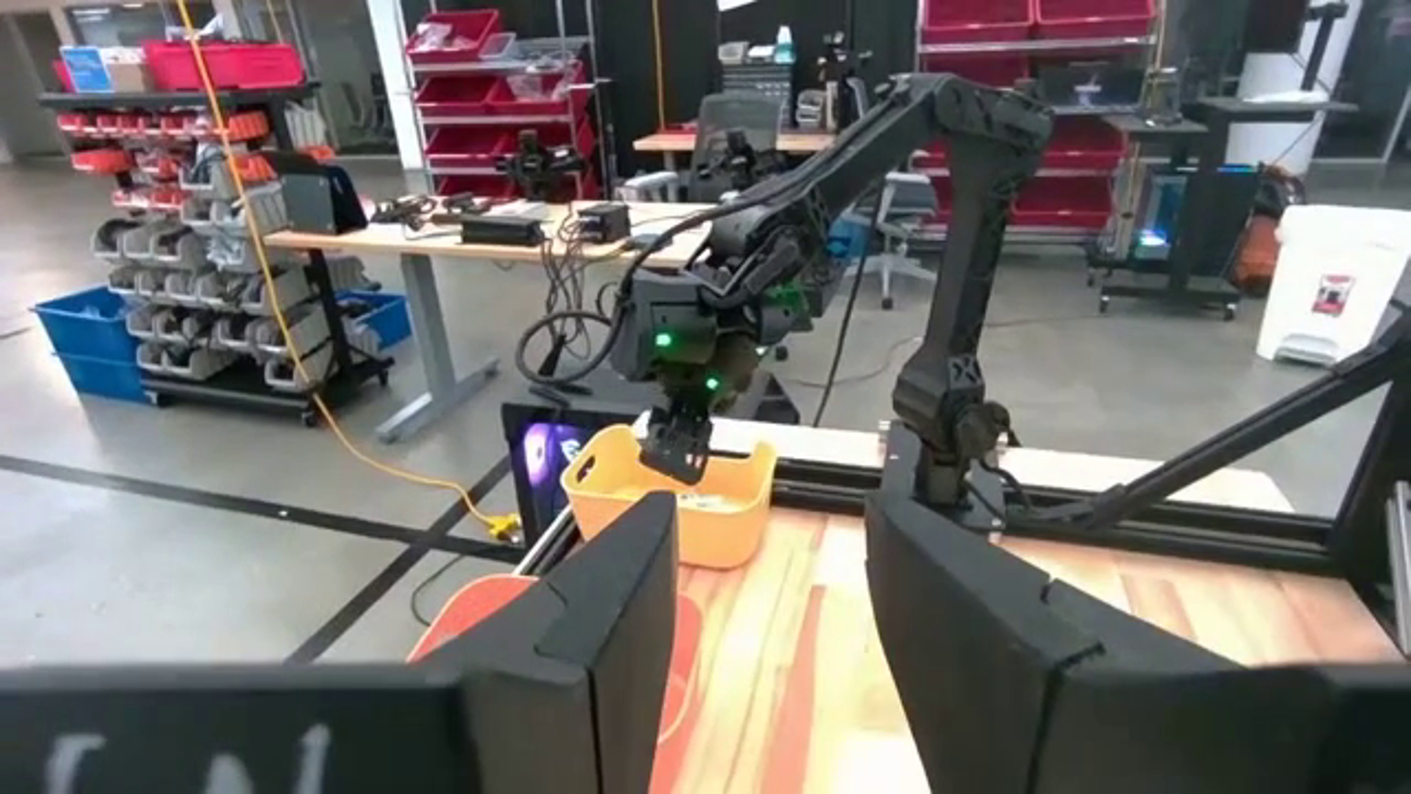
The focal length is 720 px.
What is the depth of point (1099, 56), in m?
3.737
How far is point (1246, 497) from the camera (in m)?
0.749
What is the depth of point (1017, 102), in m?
0.575
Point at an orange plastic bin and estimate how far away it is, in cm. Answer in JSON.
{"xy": [722, 526], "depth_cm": 66.2}
